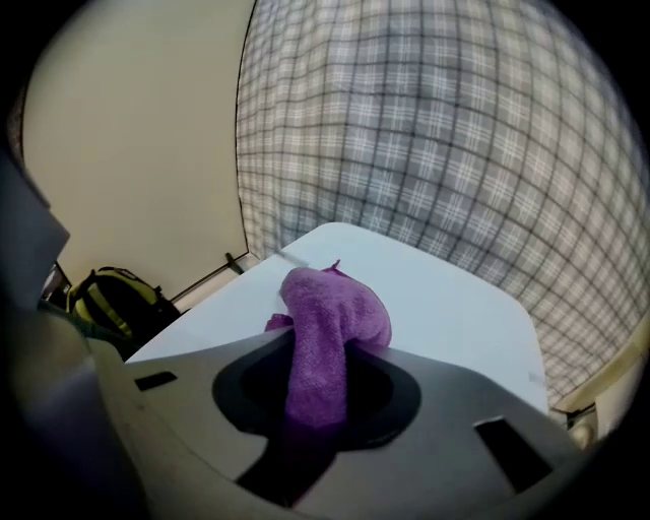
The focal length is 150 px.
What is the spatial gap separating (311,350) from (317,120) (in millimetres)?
475

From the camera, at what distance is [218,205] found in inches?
25.78

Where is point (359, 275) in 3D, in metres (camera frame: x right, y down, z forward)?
(0.042, 0.021, 0.182)

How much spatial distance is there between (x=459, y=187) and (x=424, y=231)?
118mm

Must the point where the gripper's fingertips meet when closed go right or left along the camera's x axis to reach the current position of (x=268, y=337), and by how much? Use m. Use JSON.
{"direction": "left", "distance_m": 0.026}

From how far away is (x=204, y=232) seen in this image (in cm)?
64.0

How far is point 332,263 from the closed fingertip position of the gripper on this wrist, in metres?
0.102

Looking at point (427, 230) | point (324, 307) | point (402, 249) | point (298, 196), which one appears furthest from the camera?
point (298, 196)

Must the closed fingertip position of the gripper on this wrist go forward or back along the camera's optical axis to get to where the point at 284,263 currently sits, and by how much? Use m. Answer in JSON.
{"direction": "forward", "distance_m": 0.084}

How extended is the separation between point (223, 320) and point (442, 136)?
1.415 feet

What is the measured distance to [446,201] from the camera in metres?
0.250

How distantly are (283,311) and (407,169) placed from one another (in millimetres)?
341

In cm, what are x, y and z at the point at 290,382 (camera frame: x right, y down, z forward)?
(-2.0, 7.4, 7.6)

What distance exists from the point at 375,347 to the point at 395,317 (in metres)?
0.074

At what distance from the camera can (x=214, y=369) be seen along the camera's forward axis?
0.155 feet

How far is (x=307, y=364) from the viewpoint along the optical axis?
77 mm

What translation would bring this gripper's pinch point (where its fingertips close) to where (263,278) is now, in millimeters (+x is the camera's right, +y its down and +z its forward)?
(-63, -30, 62)

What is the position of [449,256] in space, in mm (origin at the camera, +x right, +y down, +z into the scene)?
(283, -5, 290)

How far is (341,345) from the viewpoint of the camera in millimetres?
84

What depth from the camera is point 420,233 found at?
0.311 metres

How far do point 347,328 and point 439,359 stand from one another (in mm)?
102

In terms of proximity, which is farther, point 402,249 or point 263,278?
point 402,249

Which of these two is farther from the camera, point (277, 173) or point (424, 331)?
point (277, 173)

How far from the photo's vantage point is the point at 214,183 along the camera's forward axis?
591 mm

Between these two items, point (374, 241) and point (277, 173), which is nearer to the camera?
point (374, 241)

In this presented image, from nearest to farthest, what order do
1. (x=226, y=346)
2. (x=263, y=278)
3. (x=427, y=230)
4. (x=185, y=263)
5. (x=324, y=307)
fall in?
1. (x=226, y=346)
2. (x=324, y=307)
3. (x=263, y=278)
4. (x=427, y=230)
5. (x=185, y=263)

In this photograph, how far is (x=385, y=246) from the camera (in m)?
0.233
